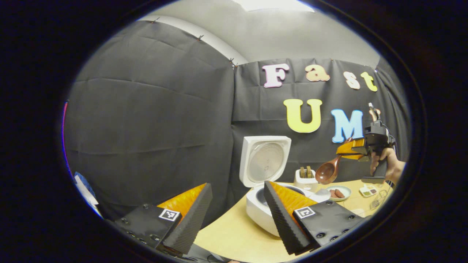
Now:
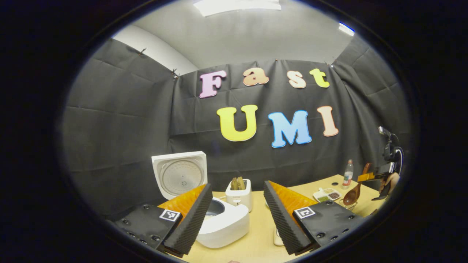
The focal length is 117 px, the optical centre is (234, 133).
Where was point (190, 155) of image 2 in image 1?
[279, 139]
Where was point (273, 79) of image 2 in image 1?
[333, 77]
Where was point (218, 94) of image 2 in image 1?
[283, 86]
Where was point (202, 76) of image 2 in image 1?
[264, 67]
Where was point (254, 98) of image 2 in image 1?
[317, 93]
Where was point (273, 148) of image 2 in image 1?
[333, 142]
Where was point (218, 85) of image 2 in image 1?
[282, 77]
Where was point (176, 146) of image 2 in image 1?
[237, 132]
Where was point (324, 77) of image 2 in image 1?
[372, 81]
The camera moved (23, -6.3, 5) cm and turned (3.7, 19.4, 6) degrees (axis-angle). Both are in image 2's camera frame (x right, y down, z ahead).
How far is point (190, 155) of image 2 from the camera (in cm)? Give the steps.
In image 1: (279, 139)
Lens distortion: too large to triangulate
Depth ~ 47.7 cm
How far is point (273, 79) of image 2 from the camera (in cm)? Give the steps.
In image 1: (333, 77)
Lens distortion: too large to triangulate
Depth ~ 95.1 cm
